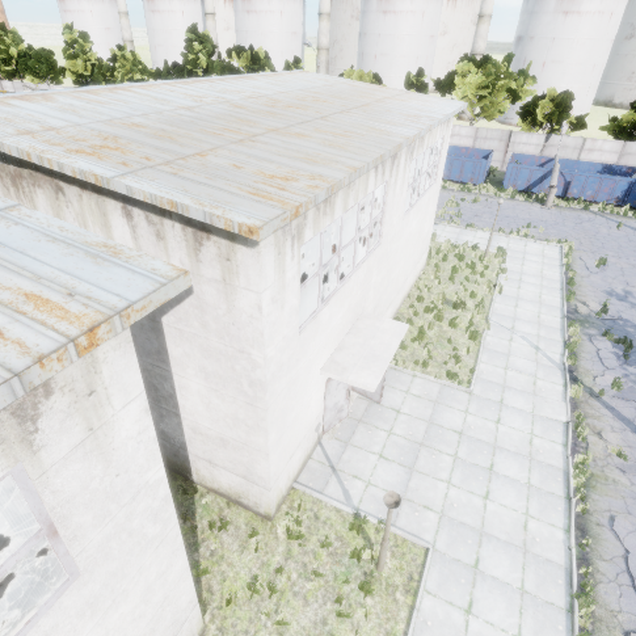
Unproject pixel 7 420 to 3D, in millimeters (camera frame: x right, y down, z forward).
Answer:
(-2640, 865, 3547)

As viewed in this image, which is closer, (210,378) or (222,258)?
(222,258)

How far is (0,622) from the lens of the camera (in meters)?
8.62

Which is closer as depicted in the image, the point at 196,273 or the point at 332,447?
the point at 196,273

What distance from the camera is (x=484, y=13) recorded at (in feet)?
197

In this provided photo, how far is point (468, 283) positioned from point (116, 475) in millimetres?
19789

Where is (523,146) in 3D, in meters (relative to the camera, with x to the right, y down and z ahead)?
(19.30, -16.15, 39.28)

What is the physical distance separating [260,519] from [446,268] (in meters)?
16.9

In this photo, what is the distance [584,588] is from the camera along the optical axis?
972 centimetres

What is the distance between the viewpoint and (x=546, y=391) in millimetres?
15101

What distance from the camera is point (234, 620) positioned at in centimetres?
891

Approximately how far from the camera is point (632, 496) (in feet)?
38.5

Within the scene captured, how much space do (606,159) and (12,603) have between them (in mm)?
47229

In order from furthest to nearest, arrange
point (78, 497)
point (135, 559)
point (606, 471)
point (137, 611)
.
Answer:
point (606, 471), point (137, 611), point (135, 559), point (78, 497)

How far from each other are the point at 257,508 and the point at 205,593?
2071 millimetres

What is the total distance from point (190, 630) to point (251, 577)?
5.90 ft

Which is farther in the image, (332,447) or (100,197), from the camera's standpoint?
(332,447)

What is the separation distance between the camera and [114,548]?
5.33 metres

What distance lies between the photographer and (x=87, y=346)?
3592 millimetres

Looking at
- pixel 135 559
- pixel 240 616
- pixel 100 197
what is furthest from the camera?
pixel 240 616

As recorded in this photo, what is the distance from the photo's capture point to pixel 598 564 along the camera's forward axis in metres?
10.2

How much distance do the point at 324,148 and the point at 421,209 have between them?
9466 mm

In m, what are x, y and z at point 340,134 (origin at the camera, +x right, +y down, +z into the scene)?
(0.57, -4.73, 10.69)
